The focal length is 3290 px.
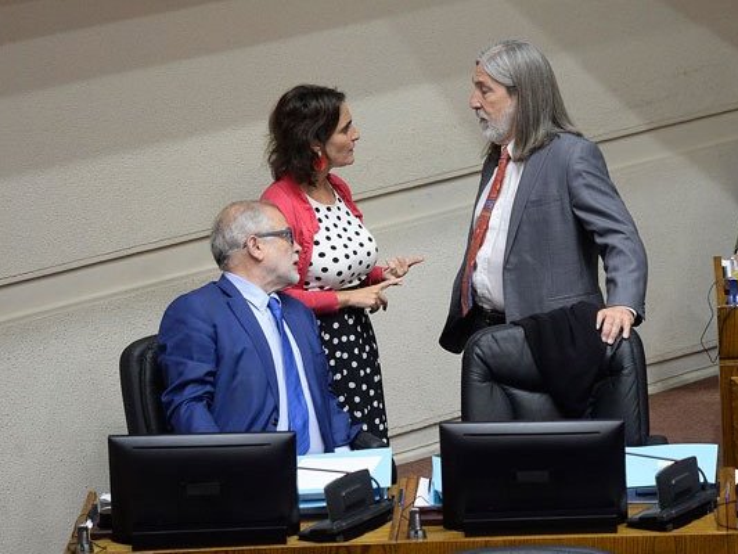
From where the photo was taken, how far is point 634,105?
47.2ft

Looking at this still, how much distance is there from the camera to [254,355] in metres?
8.73

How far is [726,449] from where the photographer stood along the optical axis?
10441 millimetres

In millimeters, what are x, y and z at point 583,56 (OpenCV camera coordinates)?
(914, -941, 14012)

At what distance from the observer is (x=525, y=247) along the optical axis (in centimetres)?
951

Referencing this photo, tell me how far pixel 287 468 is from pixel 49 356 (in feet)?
14.7

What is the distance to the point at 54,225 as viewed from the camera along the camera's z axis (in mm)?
11340

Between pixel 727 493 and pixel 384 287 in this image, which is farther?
pixel 384 287

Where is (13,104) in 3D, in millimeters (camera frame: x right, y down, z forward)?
(-1193, -578, 11036)

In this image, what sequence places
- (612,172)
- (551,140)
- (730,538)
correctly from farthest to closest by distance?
(612,172) → (551,140) → (730,538)

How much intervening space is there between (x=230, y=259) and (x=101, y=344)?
2764 mm

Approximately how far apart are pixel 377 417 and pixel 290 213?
836 millimetres

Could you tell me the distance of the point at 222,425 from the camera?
8.69m

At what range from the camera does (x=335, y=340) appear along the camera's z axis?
10.1m

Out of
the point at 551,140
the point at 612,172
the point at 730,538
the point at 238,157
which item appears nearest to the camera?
the point at 730,538

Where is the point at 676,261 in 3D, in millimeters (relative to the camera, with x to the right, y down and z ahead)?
(1393, -72, 14909)

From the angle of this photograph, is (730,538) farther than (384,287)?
No

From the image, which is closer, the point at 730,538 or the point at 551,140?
the point at 730,538

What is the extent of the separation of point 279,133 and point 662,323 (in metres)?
5.06

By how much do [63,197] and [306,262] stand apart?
1.64 m

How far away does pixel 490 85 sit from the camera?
31.2 ft

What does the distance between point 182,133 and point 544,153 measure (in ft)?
8.73

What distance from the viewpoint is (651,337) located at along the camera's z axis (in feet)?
48.6
